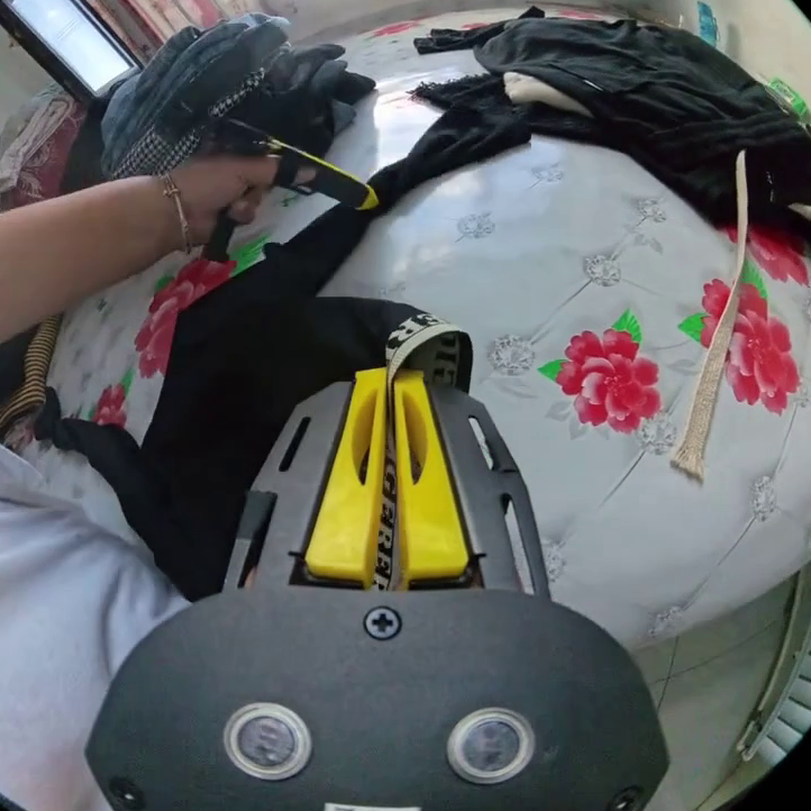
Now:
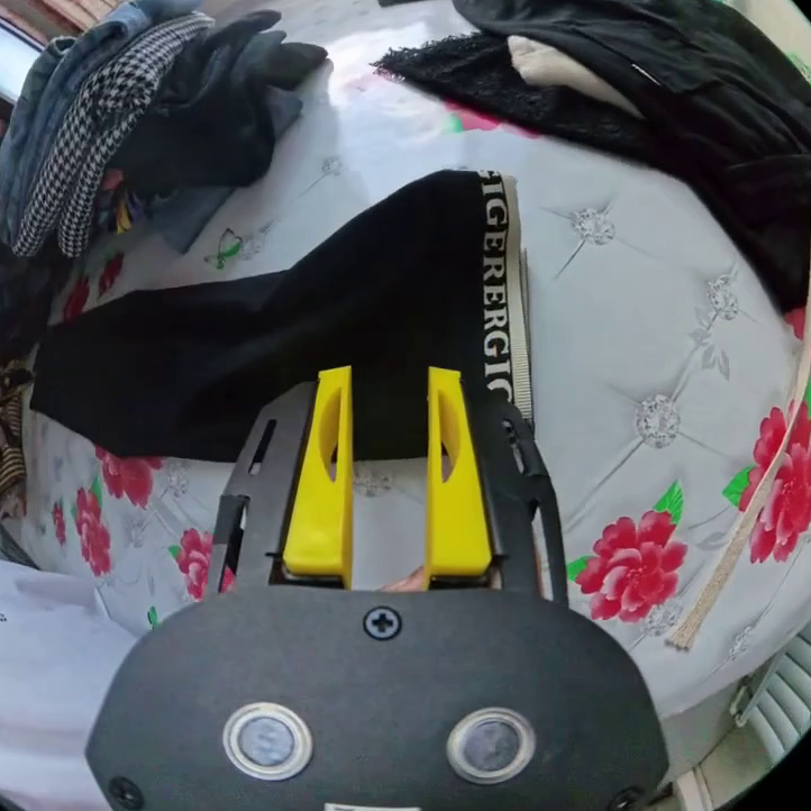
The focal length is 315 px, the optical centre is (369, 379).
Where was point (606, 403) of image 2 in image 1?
[557, 258]
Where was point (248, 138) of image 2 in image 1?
[318, 126]
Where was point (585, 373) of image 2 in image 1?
[540, 242]
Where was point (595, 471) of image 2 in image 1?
[555, 297]
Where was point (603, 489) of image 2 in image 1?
[564, 309]
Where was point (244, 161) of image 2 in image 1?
[312, 141]
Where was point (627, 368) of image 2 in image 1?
[571, 241]
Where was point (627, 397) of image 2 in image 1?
[573, 255]
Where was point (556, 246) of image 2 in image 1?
[519, 183]
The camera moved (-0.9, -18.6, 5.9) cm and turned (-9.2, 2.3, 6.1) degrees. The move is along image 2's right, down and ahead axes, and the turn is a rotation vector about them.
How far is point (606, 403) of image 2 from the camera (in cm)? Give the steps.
Match in image 1: (557, 258)
Lens distortion: too large to triangulate
Depth by eye: about 17.7 cm
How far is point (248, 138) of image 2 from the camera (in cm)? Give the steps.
Match in image 1: (318, 126)
Lens distortion: too large to triangulate
Depth by eye: about 27.2 cm
